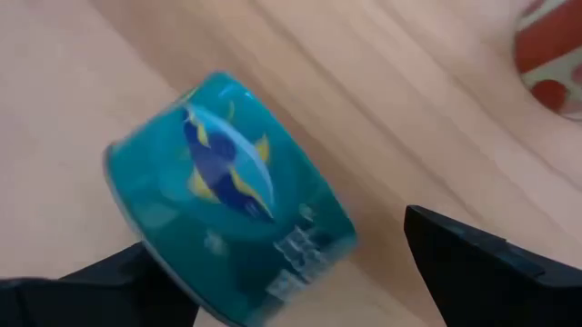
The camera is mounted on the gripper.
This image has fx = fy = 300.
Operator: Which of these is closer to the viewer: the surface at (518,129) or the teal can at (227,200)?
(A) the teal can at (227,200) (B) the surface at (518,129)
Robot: A
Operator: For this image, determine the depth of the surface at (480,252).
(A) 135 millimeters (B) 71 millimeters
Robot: B
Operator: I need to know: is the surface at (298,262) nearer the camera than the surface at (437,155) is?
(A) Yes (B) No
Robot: A
